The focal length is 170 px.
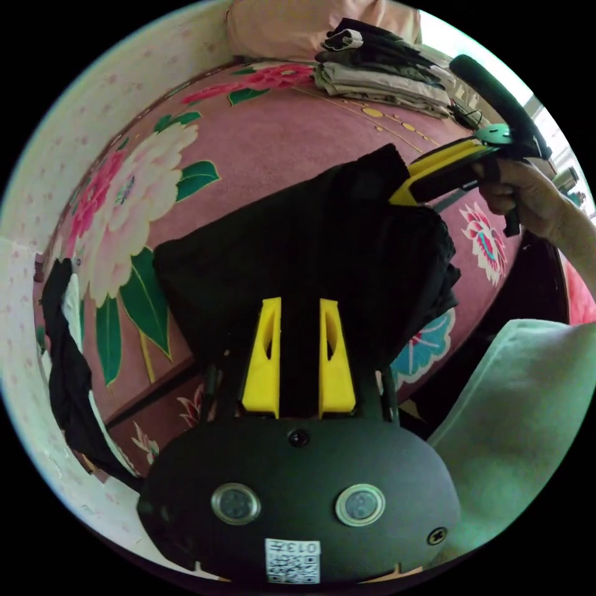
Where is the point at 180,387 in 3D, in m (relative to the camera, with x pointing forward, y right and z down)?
(0.205, -0.176, 0.123)

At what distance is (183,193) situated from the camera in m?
0.236

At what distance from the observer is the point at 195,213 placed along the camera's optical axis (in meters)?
0.228

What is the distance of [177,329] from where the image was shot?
0.212 metres

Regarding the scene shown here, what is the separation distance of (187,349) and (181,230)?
7.22 inches

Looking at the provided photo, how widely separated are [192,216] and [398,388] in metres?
0.396

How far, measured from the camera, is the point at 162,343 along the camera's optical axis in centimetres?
21.2

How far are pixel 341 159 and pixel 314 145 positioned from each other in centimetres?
5.8

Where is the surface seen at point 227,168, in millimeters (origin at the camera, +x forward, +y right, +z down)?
(234, -125, -232)

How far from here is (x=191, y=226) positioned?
22.6 cm

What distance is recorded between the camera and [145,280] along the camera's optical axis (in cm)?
22.4

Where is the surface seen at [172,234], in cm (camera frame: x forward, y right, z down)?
(22.8, -20.6, -11.1)

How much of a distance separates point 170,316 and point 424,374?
1.231 feet

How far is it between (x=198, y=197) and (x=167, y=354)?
25.3 centimetres

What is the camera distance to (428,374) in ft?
0.651

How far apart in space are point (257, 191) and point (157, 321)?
247mm

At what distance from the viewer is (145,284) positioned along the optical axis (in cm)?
22.3

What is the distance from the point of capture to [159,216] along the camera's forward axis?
0.235 meters
